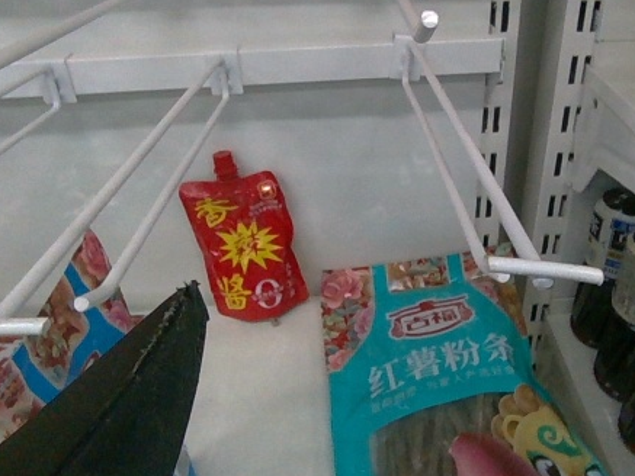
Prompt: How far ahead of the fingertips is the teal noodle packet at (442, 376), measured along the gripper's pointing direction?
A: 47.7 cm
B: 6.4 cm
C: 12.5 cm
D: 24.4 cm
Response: D: 24.4 cm

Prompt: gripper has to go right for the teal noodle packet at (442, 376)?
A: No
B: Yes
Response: B: Yes

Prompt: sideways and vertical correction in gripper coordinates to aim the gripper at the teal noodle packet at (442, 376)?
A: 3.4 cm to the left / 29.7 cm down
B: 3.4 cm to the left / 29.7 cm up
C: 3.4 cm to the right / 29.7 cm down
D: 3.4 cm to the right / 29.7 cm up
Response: C: 3.4 cm to the right / 29.7 cm down

